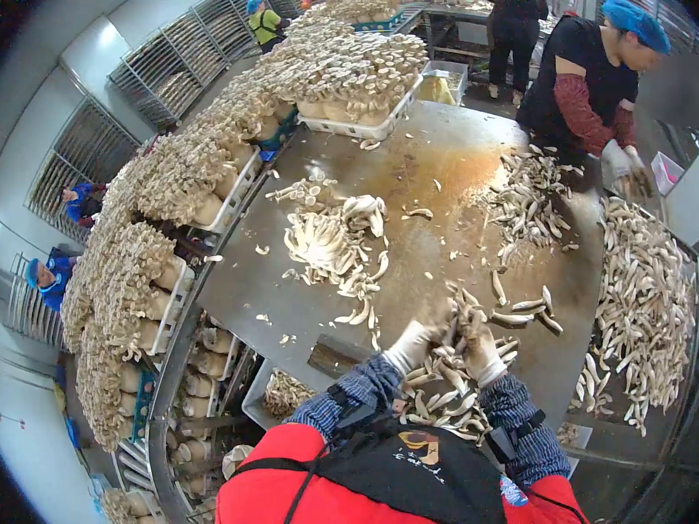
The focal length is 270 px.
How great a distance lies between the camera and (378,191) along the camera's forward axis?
0.85m

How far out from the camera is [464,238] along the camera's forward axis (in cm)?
72.1

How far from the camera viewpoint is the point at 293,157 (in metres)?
1.06

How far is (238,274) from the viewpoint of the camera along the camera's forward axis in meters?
0.89

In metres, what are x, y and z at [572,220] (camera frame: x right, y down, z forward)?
(0.687, -0.129, 0.607)

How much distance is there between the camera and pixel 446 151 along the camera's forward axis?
83.2cm

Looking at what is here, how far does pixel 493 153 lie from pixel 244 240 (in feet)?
3.15

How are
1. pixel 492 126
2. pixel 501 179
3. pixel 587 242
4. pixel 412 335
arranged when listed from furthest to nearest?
pixel 492 126, pixel 501 179, pixel 587 242, pixel 412 335

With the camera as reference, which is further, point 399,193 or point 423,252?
point 399,193

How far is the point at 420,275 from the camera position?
722 mm

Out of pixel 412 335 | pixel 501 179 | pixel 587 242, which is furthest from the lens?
pixel 501 179

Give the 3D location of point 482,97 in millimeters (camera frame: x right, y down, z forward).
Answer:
(1178, -1483, 1851)

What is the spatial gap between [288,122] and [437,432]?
1.30 meters

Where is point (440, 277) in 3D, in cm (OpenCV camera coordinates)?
(24.7, 4.3, 69.8)

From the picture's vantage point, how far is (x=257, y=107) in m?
0.93

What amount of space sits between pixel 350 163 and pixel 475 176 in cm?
44.8

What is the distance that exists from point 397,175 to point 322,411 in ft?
2.40

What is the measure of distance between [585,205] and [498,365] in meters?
0.66

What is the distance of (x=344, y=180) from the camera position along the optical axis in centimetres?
92.7

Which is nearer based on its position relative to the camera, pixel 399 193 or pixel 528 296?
pixel 528 296

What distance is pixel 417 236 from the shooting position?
2.519ft

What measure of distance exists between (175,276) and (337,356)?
0.71 meters
